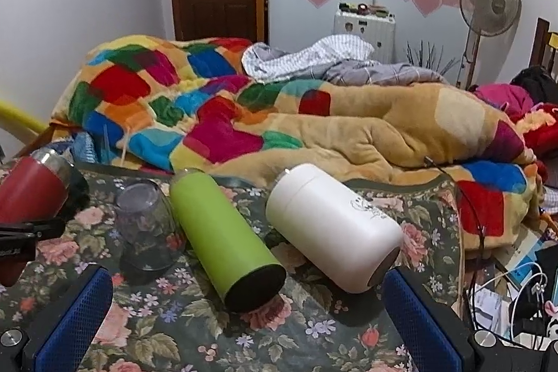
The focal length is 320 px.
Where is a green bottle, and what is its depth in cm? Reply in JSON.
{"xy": [226, 236], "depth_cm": 30.9}
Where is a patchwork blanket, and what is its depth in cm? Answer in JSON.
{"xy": [254, 115], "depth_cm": 80.4}
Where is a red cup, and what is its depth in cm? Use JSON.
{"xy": [27, 191], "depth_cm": 23.6}
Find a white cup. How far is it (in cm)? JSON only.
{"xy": [332, 225], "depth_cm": 29.0}
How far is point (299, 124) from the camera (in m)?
0.748
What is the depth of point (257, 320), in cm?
29.8
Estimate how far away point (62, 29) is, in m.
1.525
